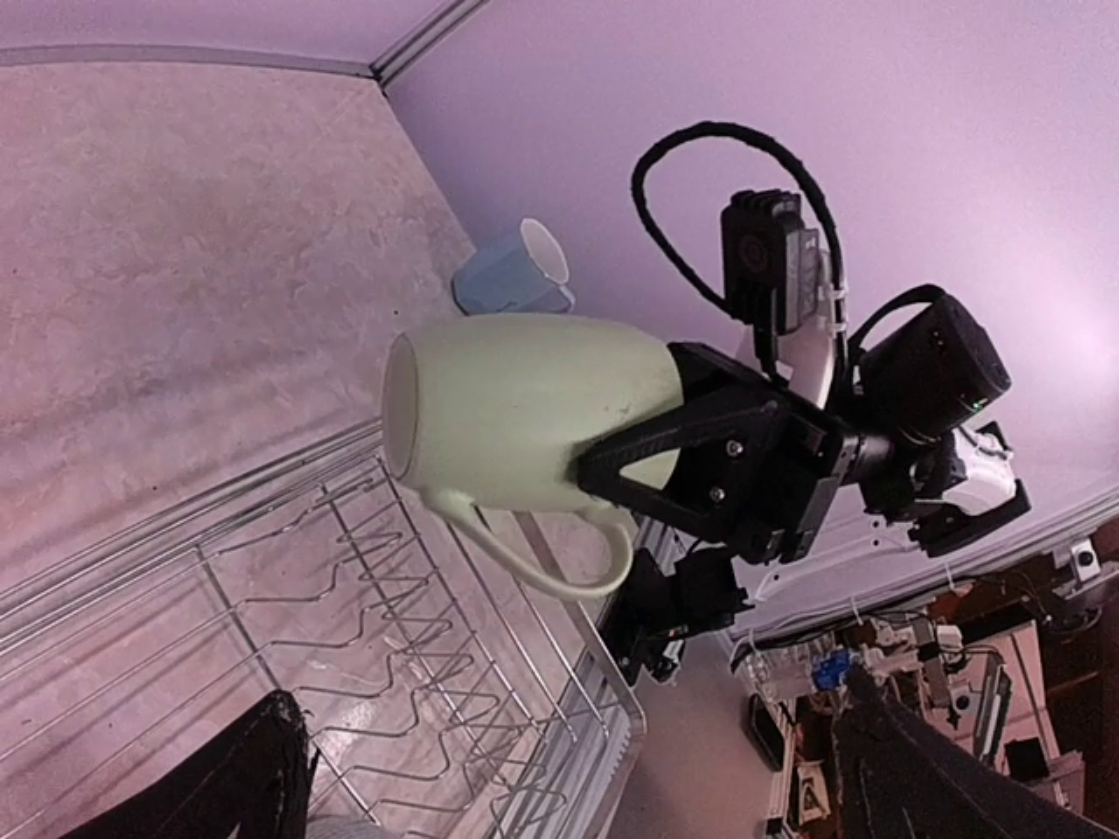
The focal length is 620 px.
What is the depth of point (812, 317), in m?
0.226
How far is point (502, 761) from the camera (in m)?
0.454
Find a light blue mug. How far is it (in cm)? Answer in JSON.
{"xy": [518, 275], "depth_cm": 62.7}
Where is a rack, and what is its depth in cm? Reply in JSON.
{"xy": [467, 707], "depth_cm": 45.0}
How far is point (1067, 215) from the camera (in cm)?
54.0
